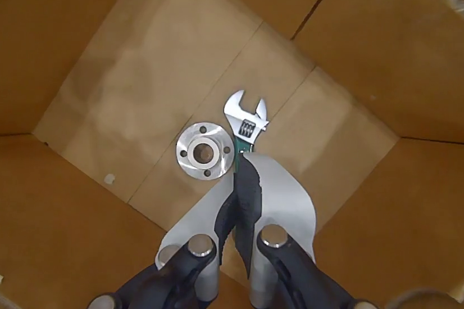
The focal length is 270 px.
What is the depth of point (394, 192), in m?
0.220
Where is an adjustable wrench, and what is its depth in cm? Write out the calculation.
Location: (247, 115)
Endpoints: (232, 130), (268, 123)
Apparent span = √((268 - 232)² + (130 - 123)²) = 37 px
Physical span ≈ 3.4 cm
Distance = focal length · physical span / apparent span = 270 · 3.4 / 37 = 24.8 cm
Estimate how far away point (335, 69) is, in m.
0.232
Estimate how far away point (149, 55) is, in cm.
24.9
